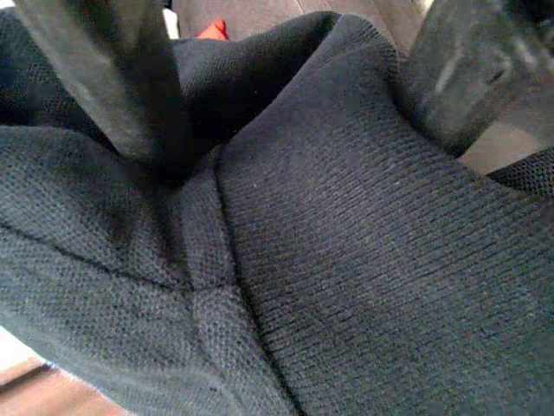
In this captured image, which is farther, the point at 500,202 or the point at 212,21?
the point at 212,21

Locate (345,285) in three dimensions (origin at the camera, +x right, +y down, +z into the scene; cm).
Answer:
(1.3, 1.3, 6.1)

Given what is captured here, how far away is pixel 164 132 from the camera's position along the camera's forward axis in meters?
0.07

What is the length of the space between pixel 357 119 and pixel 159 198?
4.2 centimetres

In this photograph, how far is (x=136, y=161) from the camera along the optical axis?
74 millimetres

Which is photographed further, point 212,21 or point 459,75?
point 212,21

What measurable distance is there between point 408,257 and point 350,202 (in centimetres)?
1.4

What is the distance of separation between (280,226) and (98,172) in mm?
35

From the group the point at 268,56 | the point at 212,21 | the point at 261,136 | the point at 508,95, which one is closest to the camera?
the point at 508,95

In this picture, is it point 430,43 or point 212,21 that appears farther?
point 212,21

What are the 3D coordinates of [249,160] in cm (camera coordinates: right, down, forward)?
(-0.5, -1.1, 7.4)

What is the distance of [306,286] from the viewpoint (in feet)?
0.20

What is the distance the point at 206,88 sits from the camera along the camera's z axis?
9.7 cm

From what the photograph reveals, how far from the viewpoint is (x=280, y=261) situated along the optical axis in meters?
0.06

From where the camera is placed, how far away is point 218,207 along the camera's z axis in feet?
0.22

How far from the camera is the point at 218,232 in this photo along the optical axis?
6.3cm

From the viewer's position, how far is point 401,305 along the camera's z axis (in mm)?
60

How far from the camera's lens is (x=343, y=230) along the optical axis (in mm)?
63

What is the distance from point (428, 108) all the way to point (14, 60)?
11.2 centimetres

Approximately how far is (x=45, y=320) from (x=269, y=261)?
0.128 ft

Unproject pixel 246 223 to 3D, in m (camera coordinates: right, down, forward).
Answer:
(-0.005, 0.002, 0.066)

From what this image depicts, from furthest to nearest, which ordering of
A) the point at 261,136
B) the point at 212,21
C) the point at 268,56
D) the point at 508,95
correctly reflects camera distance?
the point at 212,21 → the point at 268,56 → the point at 261,136 → the point at 508,95
